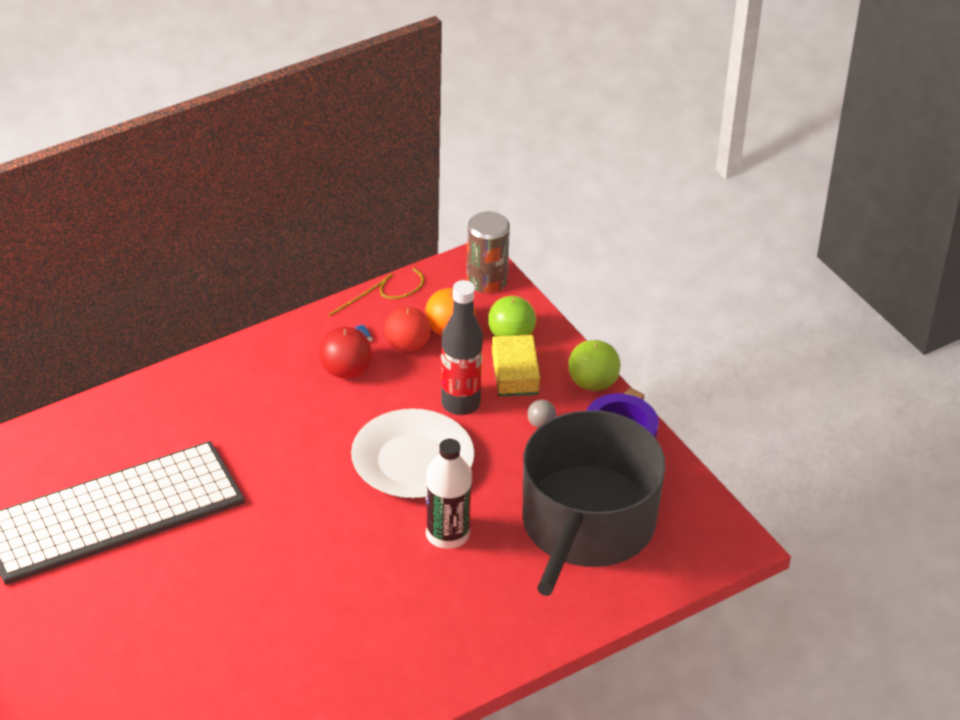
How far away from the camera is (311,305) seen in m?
3.554

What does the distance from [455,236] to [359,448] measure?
5.075 ft

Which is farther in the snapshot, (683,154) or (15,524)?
(683,154)

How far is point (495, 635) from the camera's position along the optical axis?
3.084m

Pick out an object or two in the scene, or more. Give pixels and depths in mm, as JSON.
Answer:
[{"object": "pot", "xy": [590, 490], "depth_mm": 3277}, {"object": "keyboard", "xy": [114, 510], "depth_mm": 3209}]

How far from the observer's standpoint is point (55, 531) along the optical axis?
317.7 cm

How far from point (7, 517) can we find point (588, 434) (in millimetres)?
836

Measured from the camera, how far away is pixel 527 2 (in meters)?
5.429

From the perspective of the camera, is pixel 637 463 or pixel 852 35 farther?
pixel 852 35

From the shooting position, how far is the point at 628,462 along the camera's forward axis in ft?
10.755

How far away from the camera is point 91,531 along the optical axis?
3179 millimetres

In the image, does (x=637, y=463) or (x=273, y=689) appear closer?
(x=273, y=689)

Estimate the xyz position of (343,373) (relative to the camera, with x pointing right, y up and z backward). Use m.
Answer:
(-0.206, -0.020, -3.401)

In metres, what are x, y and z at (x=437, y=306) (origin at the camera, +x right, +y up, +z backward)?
(-0.065, 0.082, -3.466)

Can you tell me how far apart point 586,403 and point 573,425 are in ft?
0.544

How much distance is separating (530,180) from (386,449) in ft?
5.636

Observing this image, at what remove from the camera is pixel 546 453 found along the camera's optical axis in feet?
10.695

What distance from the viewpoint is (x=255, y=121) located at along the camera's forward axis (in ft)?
11.452
